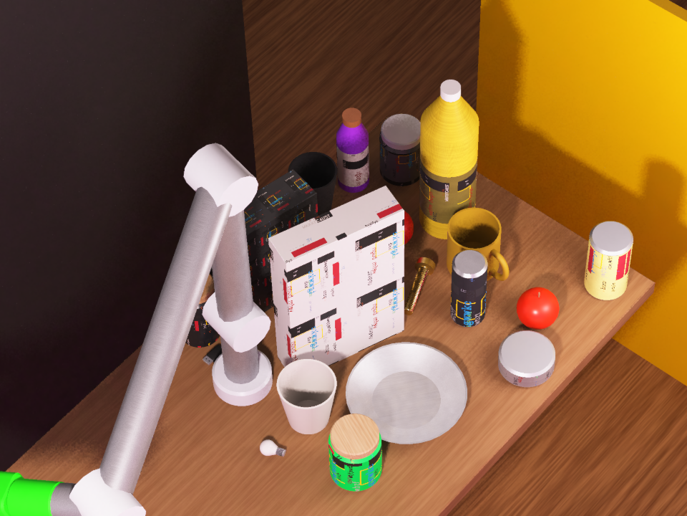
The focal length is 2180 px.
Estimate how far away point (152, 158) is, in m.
3.732
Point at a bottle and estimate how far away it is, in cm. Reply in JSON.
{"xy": [352, 153], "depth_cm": 342.1}
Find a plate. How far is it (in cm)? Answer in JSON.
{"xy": [408, 392], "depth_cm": 326.4}
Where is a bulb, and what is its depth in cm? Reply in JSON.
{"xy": [271, 448], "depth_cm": 319.0}
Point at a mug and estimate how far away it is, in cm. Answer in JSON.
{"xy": [478, 238], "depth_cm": 342.1}
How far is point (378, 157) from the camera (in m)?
3.543
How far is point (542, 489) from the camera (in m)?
3.894
